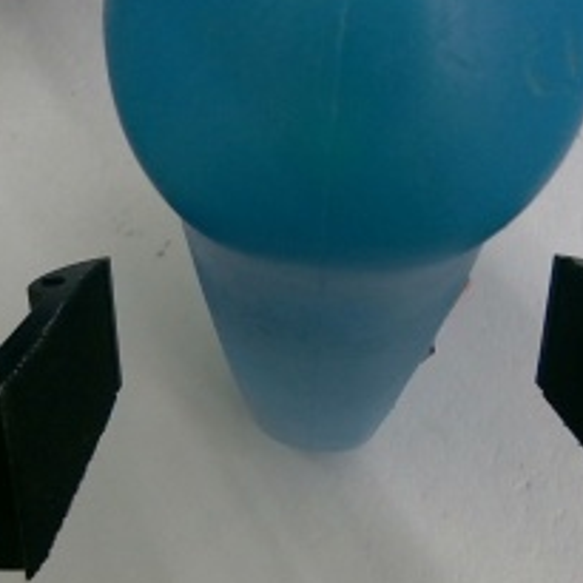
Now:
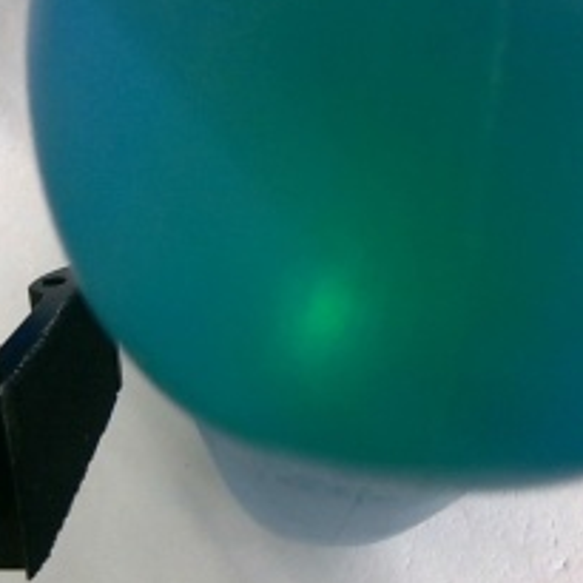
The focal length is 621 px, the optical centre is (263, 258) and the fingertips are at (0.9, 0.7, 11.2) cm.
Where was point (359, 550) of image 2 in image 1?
[348, 455]
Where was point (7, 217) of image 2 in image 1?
[51, 166]
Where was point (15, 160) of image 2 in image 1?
[56, 117]
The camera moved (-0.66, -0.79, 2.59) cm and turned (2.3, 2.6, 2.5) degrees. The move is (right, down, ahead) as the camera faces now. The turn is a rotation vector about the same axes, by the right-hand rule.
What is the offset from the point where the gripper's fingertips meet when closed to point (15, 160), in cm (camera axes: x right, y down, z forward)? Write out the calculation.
Match in image 1: (56, 117)
Lens distortion: small
With the camera's turn undone = (56, 117) rotated by (-2.3, -2.6, -2.5) degrees = (20, 151)
Shift in y = 151 − 160 = -9 px, too small to triangulate
Estimated depth ≈ 22.7 cm
Right of the camera = (x − centre x) × depth ÷ focal length = (15 − 263) × 22.7 ÷ 621 = -9.1 cm
Down from the camera = (y − centre y) × depth ÷ focal length = (160 − 258) × 22.7 ÷ 621 = -3.6 cm
Offset = (right, down, depth) − fingertips = (-9.1, -3.6, 22.7) − (0.9, 0.7, 11.2) = (-10.0, -4.3, 11.5) cm
Would the fingertips close on that exact spot? no
